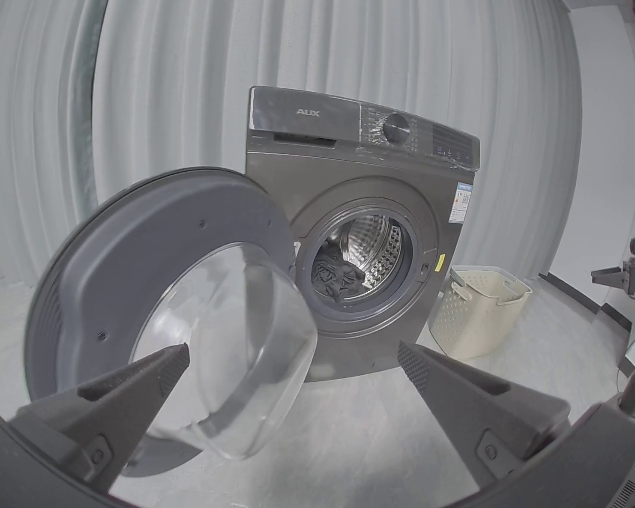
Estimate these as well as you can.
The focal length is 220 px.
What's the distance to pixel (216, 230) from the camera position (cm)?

20.8 centimeters.

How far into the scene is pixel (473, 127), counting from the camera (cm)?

89.7 centimeters.

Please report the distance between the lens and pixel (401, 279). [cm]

62.5 centimeters.

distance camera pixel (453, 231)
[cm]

58.1 centimeters.

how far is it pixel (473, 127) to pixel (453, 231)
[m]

0.763 meters.

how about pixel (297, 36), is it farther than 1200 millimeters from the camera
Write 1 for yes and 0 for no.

0

